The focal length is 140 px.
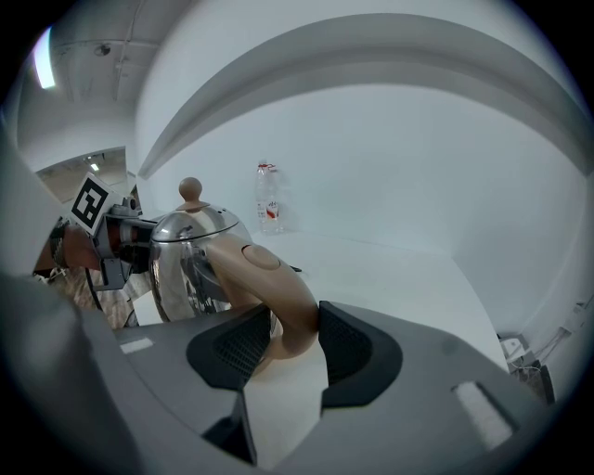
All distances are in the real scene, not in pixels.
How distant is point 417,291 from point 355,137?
469 mm

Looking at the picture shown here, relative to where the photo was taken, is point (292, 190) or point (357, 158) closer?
point (357, 158)

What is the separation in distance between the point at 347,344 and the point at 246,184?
71.6 cm

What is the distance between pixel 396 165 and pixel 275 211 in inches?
17.99

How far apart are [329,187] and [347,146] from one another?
0.154 meters

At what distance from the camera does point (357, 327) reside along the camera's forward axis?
0.058m

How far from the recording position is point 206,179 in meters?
0.778

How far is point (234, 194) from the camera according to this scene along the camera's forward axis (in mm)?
707

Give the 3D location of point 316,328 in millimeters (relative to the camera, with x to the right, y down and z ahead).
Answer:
(13, 68, 91)

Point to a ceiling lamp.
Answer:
(42, 57)

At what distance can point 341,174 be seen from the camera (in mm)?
441

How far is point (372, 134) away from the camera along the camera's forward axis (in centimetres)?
34.4

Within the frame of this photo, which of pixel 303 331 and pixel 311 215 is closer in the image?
pixel 303 331

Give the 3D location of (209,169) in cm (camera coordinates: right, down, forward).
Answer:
(-54.2, -41.1, 72.9)

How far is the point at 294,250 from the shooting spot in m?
0.480

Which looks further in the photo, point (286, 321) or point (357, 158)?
point (357, 158)

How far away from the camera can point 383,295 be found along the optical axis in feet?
0.906

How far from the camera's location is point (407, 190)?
0.361 meters
